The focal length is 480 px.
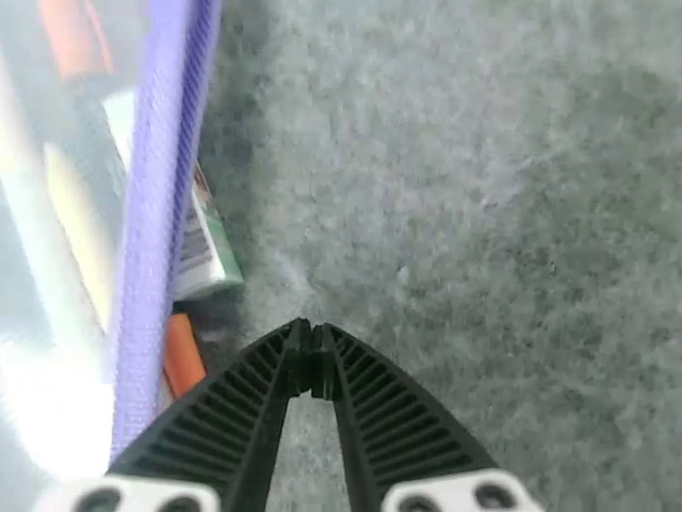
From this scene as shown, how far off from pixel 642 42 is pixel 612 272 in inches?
2.89

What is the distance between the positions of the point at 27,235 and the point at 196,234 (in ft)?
0.201

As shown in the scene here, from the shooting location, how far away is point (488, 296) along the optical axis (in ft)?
0.462

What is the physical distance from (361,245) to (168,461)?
0.080 metres

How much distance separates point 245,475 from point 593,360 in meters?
0.103

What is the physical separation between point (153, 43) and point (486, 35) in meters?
0.098

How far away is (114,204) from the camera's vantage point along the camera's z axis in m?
0.147

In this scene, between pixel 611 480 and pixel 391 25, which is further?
pixel 391 25

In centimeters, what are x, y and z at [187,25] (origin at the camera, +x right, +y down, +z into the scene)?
(-4.0, -5.7, 11.8)

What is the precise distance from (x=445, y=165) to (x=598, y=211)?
0.047 m

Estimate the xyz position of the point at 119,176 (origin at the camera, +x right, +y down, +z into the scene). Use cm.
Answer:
(-7.1, -2.5, 14.8)

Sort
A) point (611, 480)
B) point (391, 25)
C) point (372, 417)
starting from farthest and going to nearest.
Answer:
point (391, 25) → point (611, 480) → point (372, 417)

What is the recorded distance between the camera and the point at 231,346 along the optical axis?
141 millimetres

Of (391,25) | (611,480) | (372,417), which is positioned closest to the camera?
(372,417)

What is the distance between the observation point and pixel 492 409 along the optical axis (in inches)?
5.38

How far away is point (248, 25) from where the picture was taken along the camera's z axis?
0.154 meters

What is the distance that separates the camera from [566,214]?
5.63 inches

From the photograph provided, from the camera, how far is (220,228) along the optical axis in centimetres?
14.1

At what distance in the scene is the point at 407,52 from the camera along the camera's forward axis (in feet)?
0.498

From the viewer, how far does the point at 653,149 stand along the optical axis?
145mm

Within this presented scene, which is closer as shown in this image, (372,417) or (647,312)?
(372,417)

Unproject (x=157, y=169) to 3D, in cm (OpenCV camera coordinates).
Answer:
(-4.6, -2.1, 11.5)
